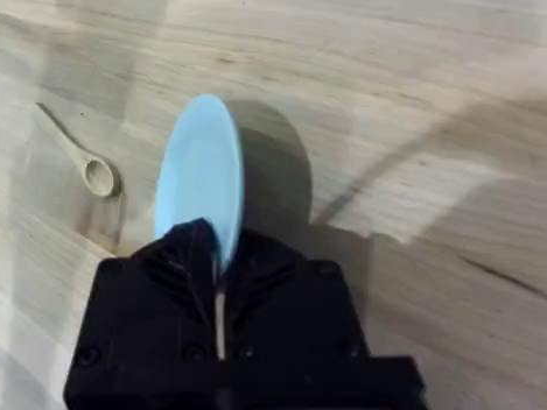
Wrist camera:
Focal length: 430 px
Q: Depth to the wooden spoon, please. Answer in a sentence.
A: From the lens, the wooden spoon is about 30.3 centimetres away.
